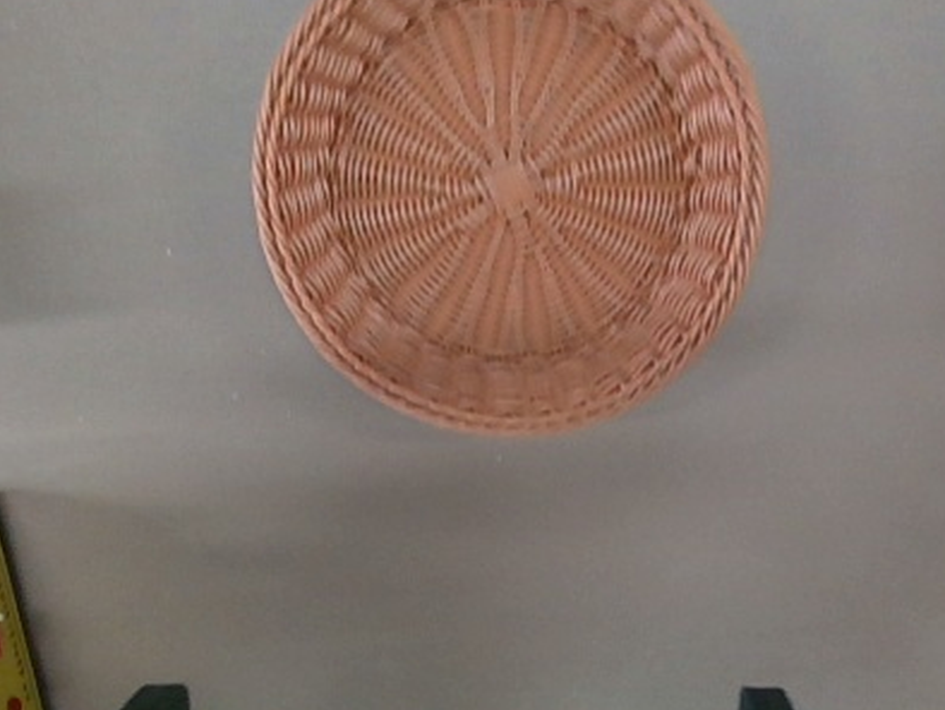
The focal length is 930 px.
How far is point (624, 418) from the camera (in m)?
0.628
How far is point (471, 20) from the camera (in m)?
0.546
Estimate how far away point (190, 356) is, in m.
0.604
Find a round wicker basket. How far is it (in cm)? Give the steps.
Location: (512, 173)
Endpoints: (255, 171), (766, 171)
Size in the image = 766 - 255 = 511 px
True size ≈ 29.0 cm
Depth = focal length * true size / size in the image = 930 * 29.0 / 511 = 52.8 cm
